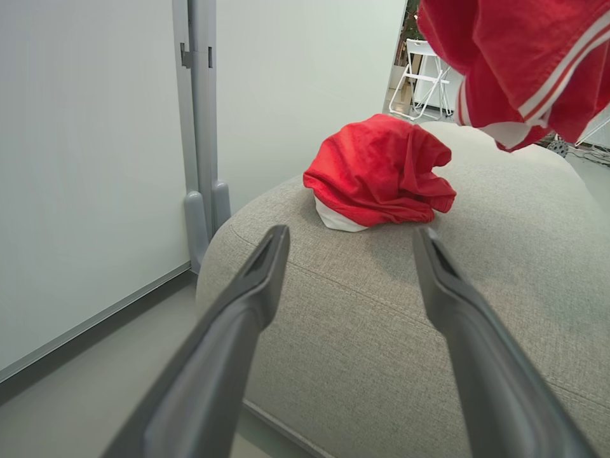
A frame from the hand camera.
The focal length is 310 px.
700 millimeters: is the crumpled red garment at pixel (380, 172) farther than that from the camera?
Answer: nope
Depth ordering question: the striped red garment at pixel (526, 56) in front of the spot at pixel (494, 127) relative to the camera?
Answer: yep
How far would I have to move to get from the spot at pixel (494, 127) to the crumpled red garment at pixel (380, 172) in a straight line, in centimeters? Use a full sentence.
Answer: The distance from the spot at pixel (494, 127) to the crumpled red garment at pixel (380, 172) is 11.1 centimeters.
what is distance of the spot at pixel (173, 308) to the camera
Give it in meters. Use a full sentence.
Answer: The camera is separated from the spot at pixel (173, 308) by 0.673 meters.
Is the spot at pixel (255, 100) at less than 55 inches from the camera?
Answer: yep
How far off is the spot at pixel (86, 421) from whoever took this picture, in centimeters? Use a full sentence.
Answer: The distance from the camera to the spot at pixel (86, 421) is 47.5 centimeters.
